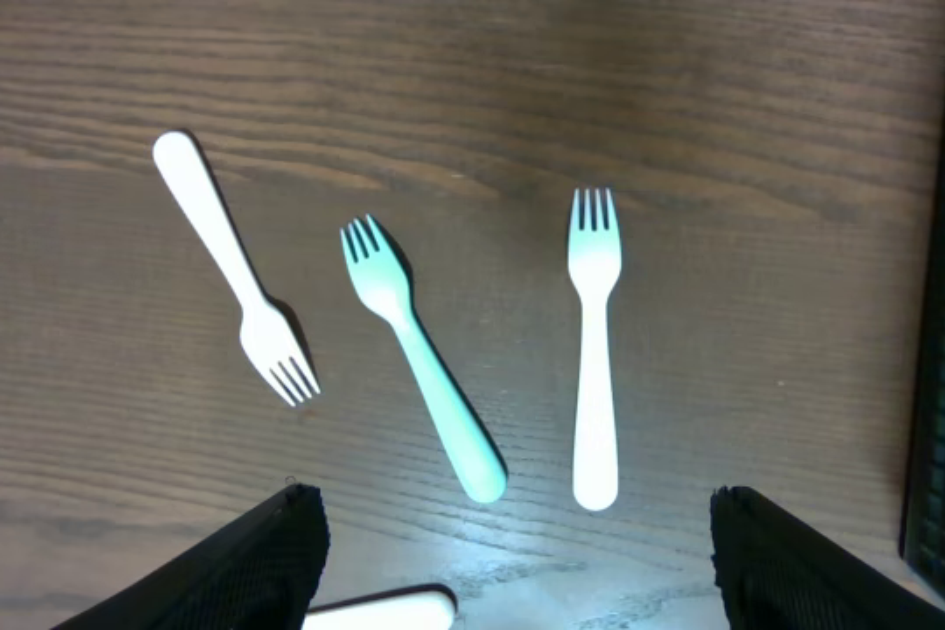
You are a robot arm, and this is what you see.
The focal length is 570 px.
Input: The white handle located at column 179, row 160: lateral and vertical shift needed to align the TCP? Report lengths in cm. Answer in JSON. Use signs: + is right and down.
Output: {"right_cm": -17.7, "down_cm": -1.5}
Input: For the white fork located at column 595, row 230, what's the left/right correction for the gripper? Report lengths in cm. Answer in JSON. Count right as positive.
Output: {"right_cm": 4.1}
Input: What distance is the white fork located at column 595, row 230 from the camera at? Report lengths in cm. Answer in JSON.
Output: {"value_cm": 28.0}
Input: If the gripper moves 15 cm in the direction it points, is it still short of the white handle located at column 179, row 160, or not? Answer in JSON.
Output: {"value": true}
